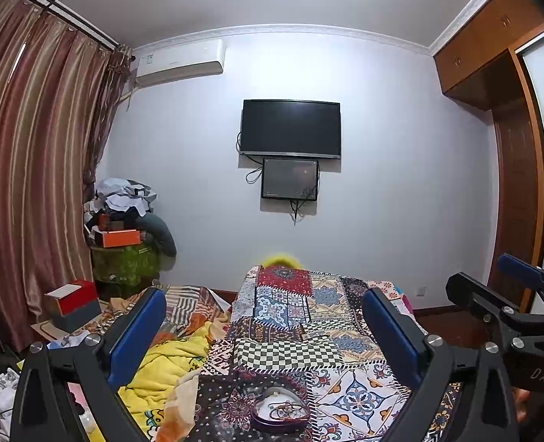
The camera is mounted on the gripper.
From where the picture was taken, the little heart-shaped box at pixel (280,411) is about 0.32 m away.
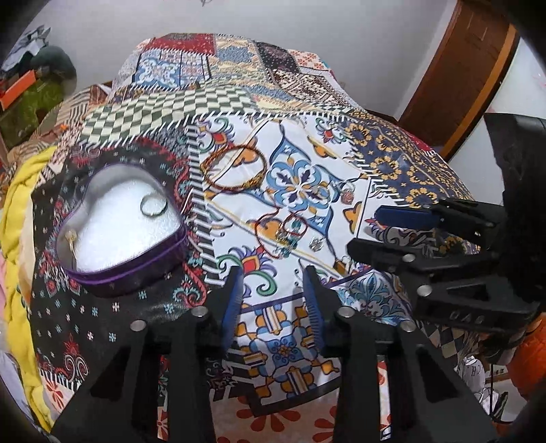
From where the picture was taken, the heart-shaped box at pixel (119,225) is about 0.12 m away.
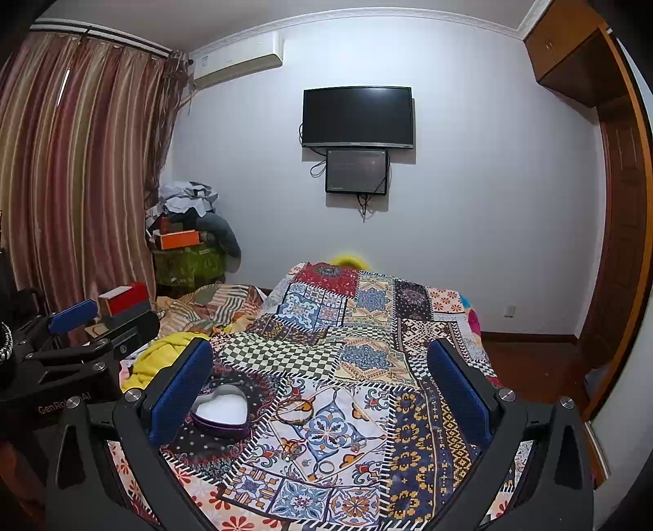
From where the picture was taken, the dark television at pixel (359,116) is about 1.41 m away.
